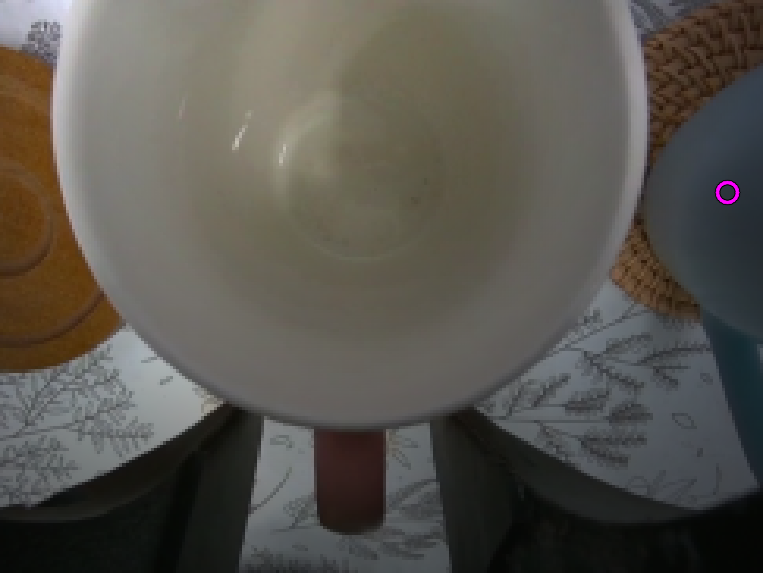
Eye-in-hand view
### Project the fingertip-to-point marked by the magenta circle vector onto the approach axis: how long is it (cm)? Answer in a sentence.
Moving straight along its axis, the tool tip reaches the level of the point marked by the magenta circle after 1.8 centimetres.

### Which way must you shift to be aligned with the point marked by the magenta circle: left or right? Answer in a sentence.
The lateral correction needed for the point marked by the magenta circle is to the right.

